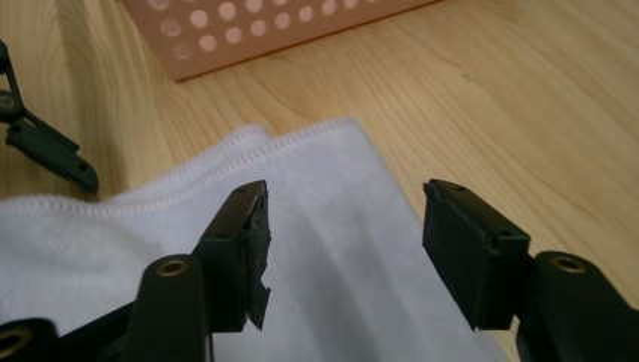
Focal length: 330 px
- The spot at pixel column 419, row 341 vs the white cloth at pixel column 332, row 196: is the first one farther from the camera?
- No
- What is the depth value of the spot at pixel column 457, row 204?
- Estimated at 3.3 inches.
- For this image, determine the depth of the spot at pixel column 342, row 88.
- About 7.8 inches.
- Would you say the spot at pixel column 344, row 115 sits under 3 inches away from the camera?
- No
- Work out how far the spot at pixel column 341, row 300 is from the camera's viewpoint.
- It's 5.6 inches away.
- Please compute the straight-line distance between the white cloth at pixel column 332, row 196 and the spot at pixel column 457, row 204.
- Somewhere around 3.4 inches.
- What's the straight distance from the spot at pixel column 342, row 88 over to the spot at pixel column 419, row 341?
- Just about 5.5 inches.
